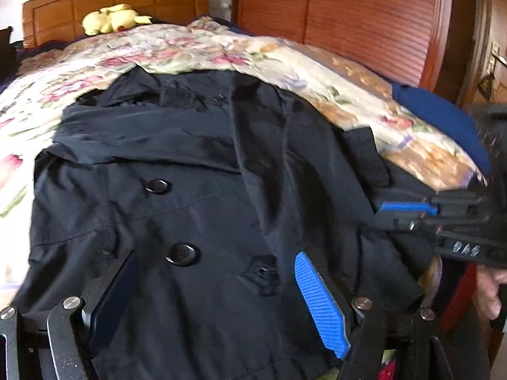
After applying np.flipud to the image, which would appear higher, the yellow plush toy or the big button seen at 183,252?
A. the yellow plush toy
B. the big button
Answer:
B
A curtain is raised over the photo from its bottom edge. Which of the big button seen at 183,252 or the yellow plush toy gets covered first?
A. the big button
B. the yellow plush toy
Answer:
A
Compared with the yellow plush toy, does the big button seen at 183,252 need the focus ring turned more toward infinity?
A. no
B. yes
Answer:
A
